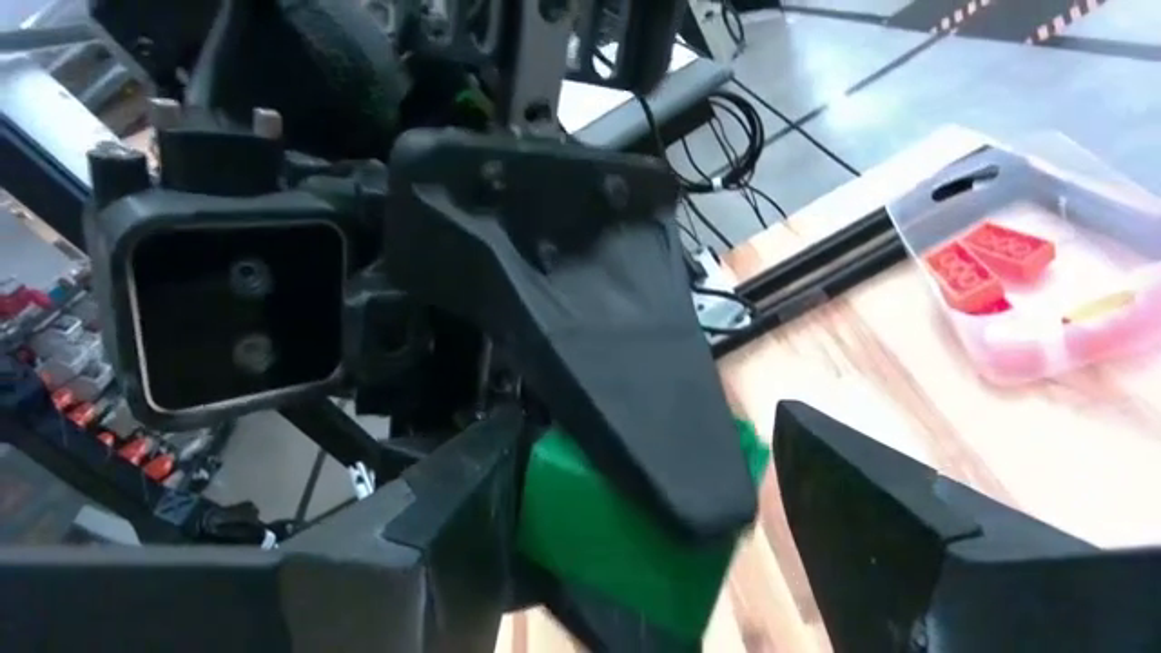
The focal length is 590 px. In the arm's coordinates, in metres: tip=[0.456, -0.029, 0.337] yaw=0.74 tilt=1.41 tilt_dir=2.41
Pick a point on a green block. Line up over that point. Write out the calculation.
Green block: at (590, 536)
Where the gripper would land: (645, 431)
Gap right in the picture ~ -0.007 m
Gap up in the picture ~ -0.024 m
Picture right, in the arm's axes = (cos(yaw), sin(yaw)) = (cos(0.74), sin(0.74)) = (0.738, 0.674)
Picture up, in the arm's axes = (-sin(yaw), cos(yaw)) = (-0.674, 0.738)
Move = gap right * picture right + gap up * picture up = -0.007 * (0.738, 0.674) + (-0.024) * (-0.674, 0.738) = (0.011, -0.022) m
Goal = tip + move = (0.456, -0.029) + (0.011, -0.022) = (0.467, -0.051) m
Distance to move = sqrt(0.011**2 + (-0.022)**2) = 0.025 m
Lined up before the move (within 0.02 m)? 0.025 >= 0.02, so no
